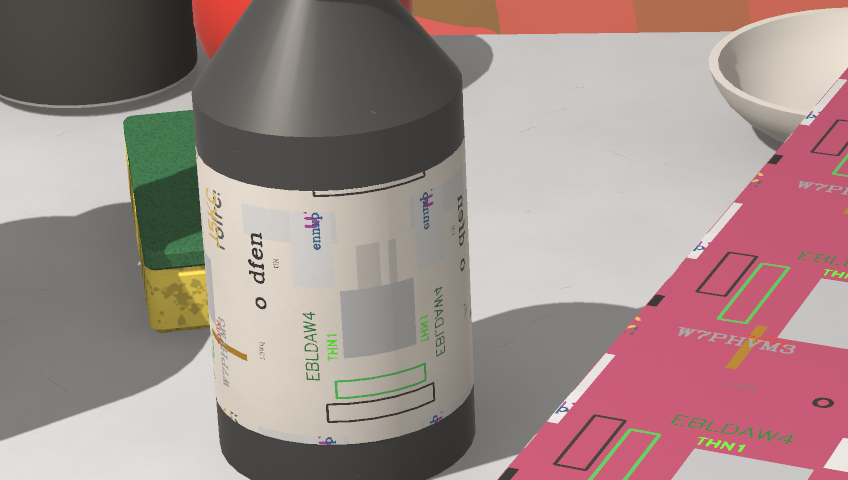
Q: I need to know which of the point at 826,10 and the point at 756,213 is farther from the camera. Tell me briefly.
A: The point at 826,10 is farther.
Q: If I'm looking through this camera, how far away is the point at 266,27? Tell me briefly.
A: Around 69.6 centimeters.
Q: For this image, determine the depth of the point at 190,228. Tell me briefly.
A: Roughly 81.6 centimeters from the viewpoint.
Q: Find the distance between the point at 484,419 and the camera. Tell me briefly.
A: Maybe 76.1 centimeters.
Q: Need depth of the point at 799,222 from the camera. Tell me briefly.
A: That's 72.7 centimeters.
